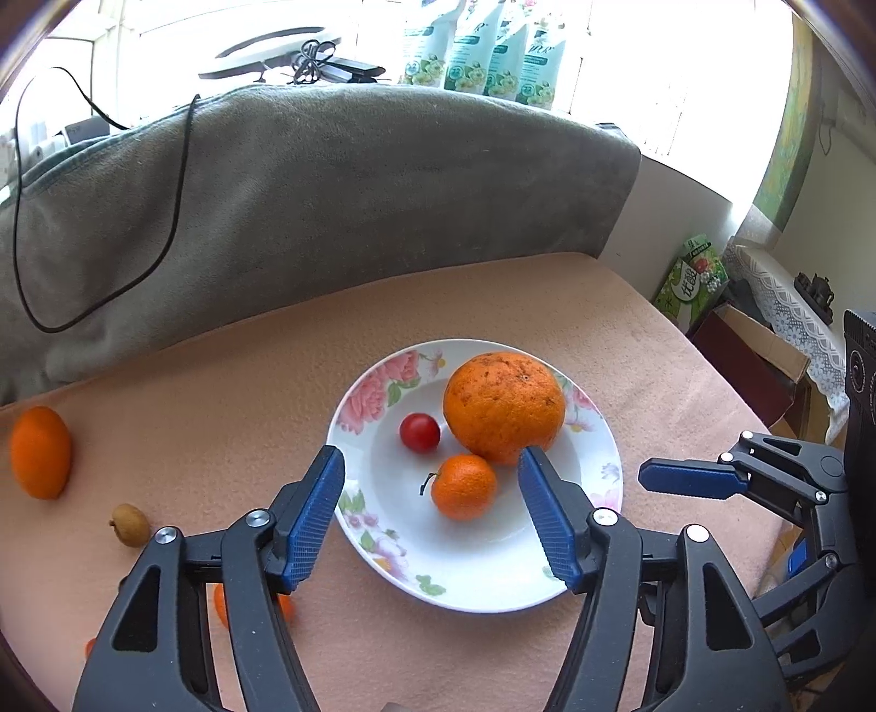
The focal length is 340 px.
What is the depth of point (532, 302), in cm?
32.8
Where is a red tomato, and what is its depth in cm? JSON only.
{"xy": [421, 434], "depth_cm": 19.5}
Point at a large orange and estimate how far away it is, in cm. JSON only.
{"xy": [503, 398], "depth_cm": 17.3}
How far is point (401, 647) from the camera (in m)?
0.126
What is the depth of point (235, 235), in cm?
18.7
